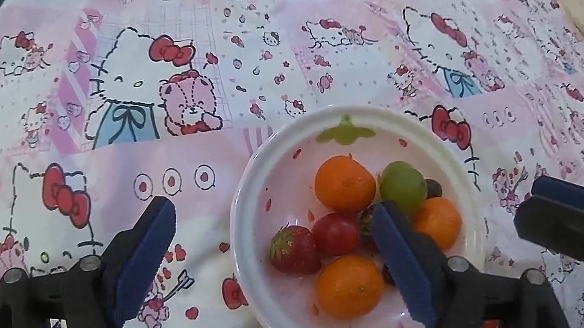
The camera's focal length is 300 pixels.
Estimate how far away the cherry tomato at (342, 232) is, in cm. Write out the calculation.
True size ≈ 2.9 cm
Opposite edges: (314, 241), (358, 228)
Apparent size = √((358 - 314)² + (241 - 228)²) = 46 px
Depth = focal length · true size / apparent size = 300 · 2.9 / 46 = 18.9 cm
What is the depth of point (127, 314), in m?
0.062
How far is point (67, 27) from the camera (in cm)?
23.5
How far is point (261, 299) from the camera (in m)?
0.157
